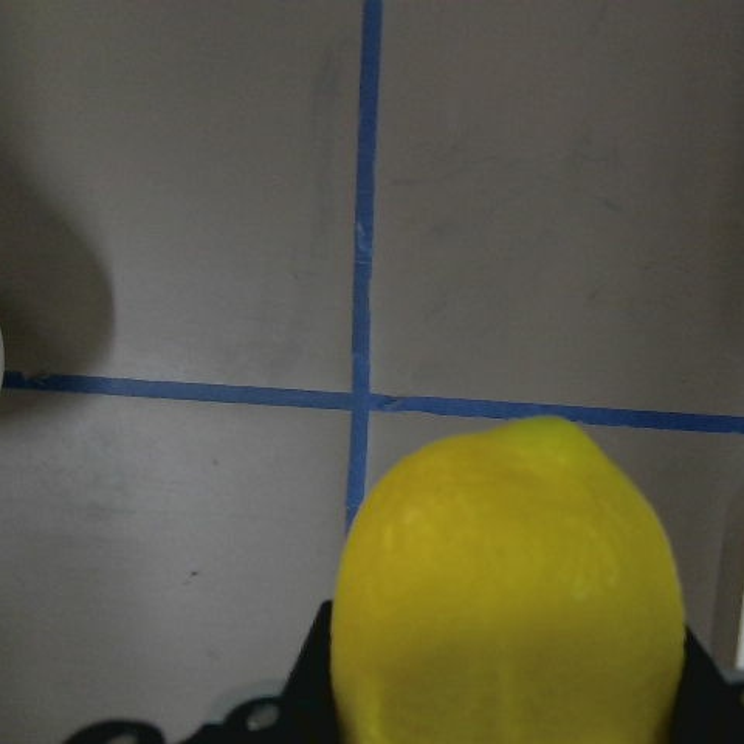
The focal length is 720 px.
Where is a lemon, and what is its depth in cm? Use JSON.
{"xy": [507, 597], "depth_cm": 11.3}
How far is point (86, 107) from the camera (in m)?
0.379
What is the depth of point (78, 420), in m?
0.410
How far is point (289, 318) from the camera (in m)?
0.397
